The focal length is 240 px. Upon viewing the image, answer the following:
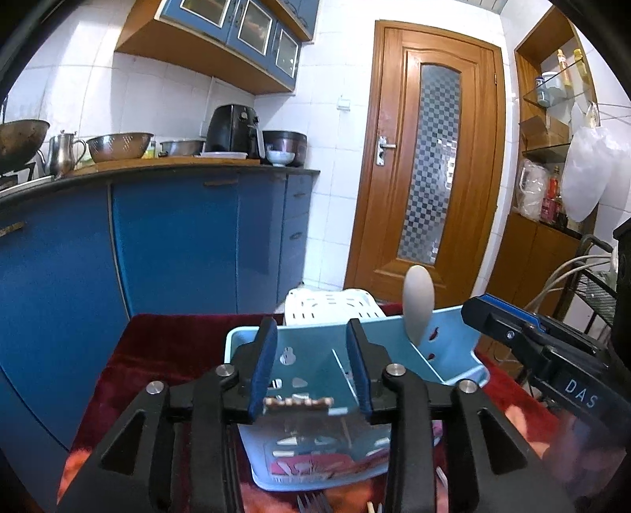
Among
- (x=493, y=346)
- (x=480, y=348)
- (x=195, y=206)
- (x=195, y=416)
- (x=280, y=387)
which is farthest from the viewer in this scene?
(x=480, y=348)

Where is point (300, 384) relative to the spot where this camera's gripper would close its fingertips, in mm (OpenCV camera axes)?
(-10, 53, 29)

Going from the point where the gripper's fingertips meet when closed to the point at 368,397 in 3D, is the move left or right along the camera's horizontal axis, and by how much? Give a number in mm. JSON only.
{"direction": "right", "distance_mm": 18}

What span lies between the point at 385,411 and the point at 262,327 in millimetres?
66

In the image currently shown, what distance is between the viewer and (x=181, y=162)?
48.9cm

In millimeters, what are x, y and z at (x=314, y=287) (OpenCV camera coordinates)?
(-4, 167, 1726)

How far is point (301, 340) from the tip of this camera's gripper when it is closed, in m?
0.02

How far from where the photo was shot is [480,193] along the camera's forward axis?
1168 millimetres

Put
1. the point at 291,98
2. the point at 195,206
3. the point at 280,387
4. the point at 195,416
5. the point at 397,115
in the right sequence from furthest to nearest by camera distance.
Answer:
the point at 291,98 → the point at 397,115 → the point at 195,206 → the point at 280,387 → the point at 195,416

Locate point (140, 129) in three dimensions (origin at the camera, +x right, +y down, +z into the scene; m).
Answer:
(-0.746, -0.574, 0.721)

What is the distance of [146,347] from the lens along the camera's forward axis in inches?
10.41

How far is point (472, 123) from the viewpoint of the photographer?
3.429 ft

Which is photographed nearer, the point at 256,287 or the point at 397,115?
the point at 256,287

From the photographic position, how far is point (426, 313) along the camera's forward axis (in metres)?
0.16

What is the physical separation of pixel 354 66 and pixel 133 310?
1673 mm

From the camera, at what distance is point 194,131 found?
103.2 cm

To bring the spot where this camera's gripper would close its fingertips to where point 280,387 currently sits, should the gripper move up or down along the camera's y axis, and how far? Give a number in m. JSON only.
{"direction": "down", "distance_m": 0.055}

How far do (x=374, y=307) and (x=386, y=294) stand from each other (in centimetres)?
136.3

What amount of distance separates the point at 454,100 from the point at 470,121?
167mm

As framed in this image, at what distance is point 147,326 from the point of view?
30.5cm

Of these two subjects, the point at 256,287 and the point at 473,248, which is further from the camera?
the point at 473,248

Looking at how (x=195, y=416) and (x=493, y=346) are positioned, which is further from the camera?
(x=493, y=346)

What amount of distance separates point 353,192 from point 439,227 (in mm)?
574

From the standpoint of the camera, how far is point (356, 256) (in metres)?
1.55

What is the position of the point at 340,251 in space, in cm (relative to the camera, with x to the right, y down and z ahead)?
(16.8, -7.9, 159.2)

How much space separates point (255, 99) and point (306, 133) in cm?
49.4
